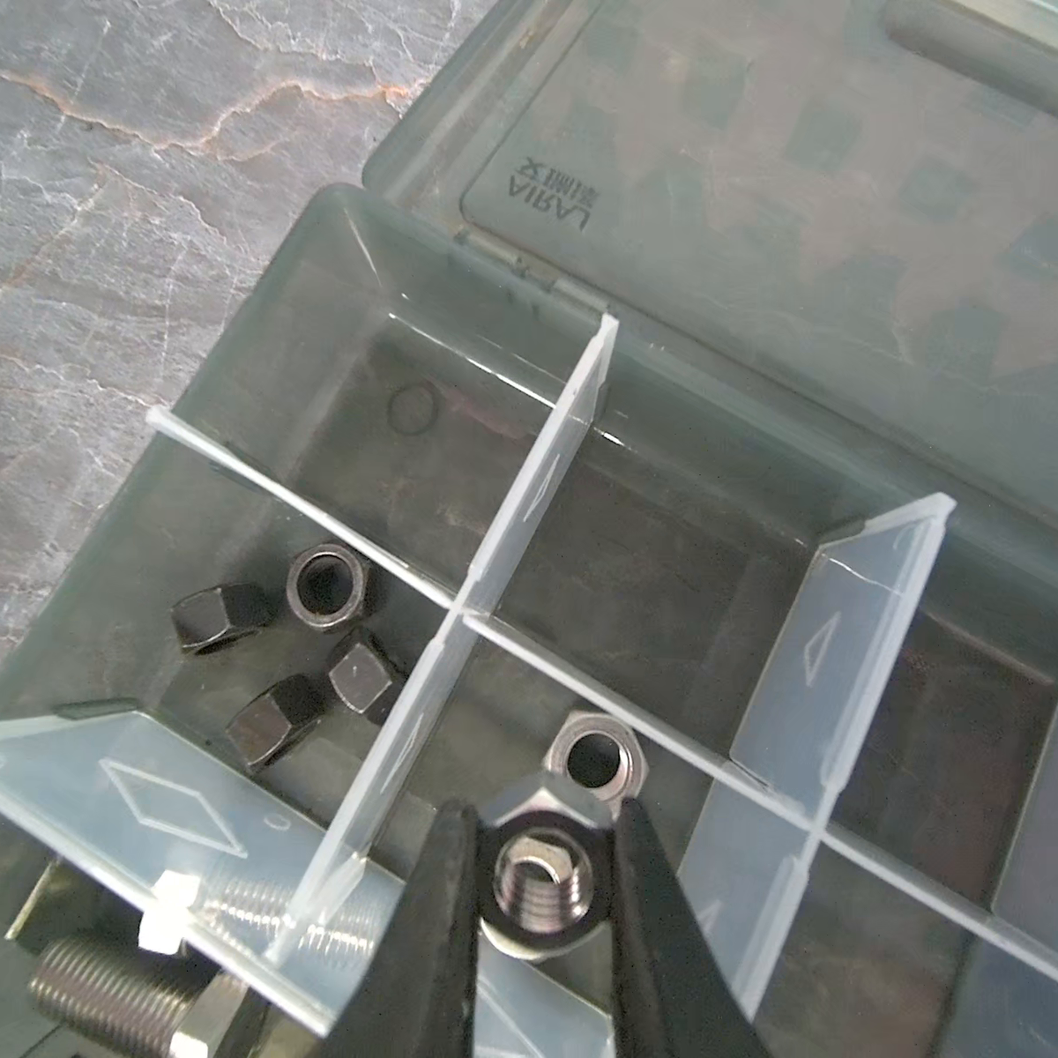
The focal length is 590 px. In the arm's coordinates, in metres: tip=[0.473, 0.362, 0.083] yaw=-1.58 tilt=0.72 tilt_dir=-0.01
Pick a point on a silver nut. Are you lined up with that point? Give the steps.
Silver nut: at (543, 884)
Where the gripper would land, going straight down: (539, 845)
Error right in the picture ≈ 0.001 m
Error up in the picture ≈ -0.005 m
Picture right, in the arm's axes = (cos(yaw), sin(yaw)) = (cos(-1.58), sin(-1.58)) = (-0.009, -1.000)
Picture up, in the arm's axes = (-sin(yaw), cos(yaw)) = (1.000, -0.009)
Move = error right × picture right + error up × picture up = 0.001 × (-0.009, -1.000) + (-0.005) × (1.000, -0.009) = (-0.005, -0.001) m
New position = tip + move = (0.473, 0.362) + (-0.005, -0.001) = (0.468, 0.361) m
Length of the move = √((-0.005)² + (-0.001)²) = 0.005 m
Lined up (within 0.02 m)? 0.005 < 0.02, so yes
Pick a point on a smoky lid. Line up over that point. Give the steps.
Smoky lid: at (997, 230)
Where the gripper would land, going straight down: (539, 845)
Error right in the picture ≈ 0.145 m
Error up in the picture ≈ 0.150 m
Picture right, in the arm's axes = (cos(yaw), sin(yaw)) = (cos(-1.58), sin(-1.58)) = (-0.009, -1.000)
Picture up, in the arm's axes = (-sin(yaw), cos(yaw)) = (1.000, -0.009)
Move = error right × picture right + error up × picture up = 0.145 × (-0.009, -1.000) + 0.150 × (1.000, -0.009) = (0.149, -0.146) m
New position = tip + move = (0.473, 0.362) + (0.149, -0.146) = (0.622, 0.216) m
Length of the move = √(0.149² + (-0.146)²) = 0.209 m
Already lined up (within 0.02 m)? 0.209 ≥ 0.02, so no
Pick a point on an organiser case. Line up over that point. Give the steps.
Organiser case: at (301, 274)
Where the gripper would land, going straight down: (539, 845)
Error right in the picture ≈ -0.056 m
Error up in the picture ≈ 0.109 m
Picture right, in the arm's axes = (cos(yaw), sin(yaw)) = (cos(-1.58), sin(-1.58)) = (-0.009, -1.000)
Picture up, in the arm's axes = (-sin(yaw), cos(yaw)) = (1.000, -0.009)
Move = error right × picture right + error up × picture up = -0.056 × (-0.009, -1.000) + 0.109 × (1.000, -0.009) = (0.110, 0.055) m
New position = tip + move = (0.473, 0.362) + (0.110, 0.055) = (0.583, 0.417) m
Length of the move = √(0.110² + 0.055²) = 0.123 m
Already lined up (within 0.02 m)? 0.123 ≥ 0.02, so no
